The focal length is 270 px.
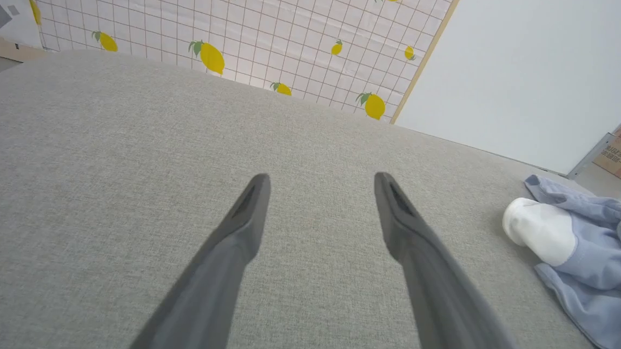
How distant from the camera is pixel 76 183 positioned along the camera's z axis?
0.643 ft

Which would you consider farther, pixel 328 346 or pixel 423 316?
pixel 328 346

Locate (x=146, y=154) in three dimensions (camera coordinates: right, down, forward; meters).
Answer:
(-0.149, -0.018, 0.236)

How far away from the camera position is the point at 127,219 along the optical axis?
0.187 metres

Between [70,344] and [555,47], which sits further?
[555,47]

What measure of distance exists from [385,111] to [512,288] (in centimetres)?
81.1

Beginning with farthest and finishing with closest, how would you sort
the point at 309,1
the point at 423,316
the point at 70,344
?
the point at 309,1 → the point at 70,344 → the point at 423,316

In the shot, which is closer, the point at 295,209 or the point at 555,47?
the point at 295,209

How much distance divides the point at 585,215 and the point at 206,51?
97.4 centimetres

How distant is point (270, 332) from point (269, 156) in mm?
166

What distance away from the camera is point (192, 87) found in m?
0.357

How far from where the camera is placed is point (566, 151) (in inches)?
47.14

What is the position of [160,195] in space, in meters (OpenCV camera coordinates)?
(-0.119, 0.016, 0.208)

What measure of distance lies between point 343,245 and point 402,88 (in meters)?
0.836

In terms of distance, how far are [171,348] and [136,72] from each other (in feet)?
1.345

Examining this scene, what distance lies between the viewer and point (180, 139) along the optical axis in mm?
264

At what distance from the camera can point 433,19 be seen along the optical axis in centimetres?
77.7

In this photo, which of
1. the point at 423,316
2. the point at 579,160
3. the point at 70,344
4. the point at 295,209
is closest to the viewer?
the point at 423,316

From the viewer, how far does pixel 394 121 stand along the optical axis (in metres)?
0.986

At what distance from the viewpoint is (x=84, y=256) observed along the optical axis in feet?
0.530

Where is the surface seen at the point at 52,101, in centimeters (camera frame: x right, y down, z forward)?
(-27.0, -7.6, 26.1)

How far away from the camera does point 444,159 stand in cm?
40.7

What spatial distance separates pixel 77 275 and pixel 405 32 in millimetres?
933
